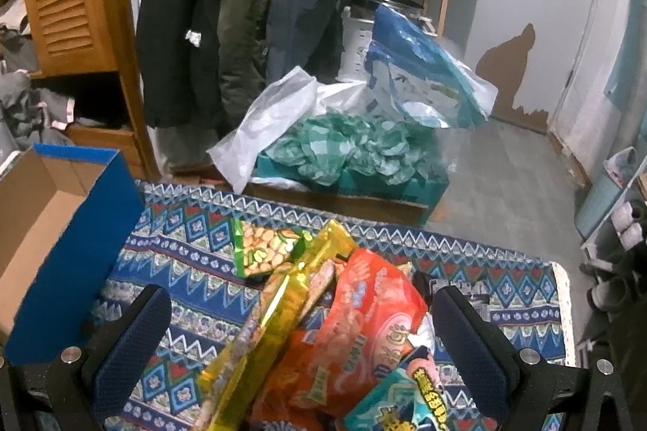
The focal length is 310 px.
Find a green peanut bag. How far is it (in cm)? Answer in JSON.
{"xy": [266, 251], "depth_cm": 33.3}
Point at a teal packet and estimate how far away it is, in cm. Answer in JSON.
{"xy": [398, 421], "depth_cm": 19.9}
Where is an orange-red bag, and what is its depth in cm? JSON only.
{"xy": [367, 319], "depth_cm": 25.0}
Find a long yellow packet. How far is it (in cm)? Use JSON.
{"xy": [266, 345], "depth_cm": 24.4}
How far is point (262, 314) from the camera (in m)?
0.257
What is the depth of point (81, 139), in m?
0.886
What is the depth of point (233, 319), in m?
0.337
